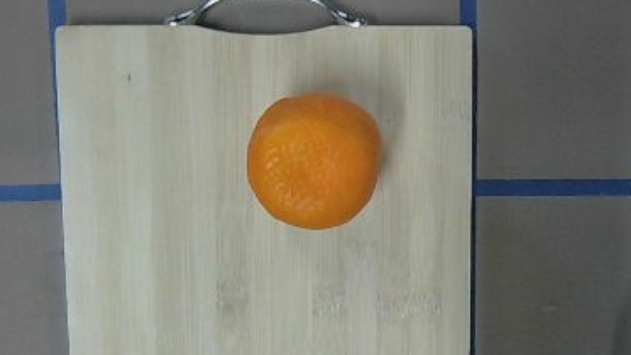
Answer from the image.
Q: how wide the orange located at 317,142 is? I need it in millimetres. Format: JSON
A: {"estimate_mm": 66}
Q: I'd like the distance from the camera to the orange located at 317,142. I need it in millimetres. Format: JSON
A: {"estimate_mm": 386}
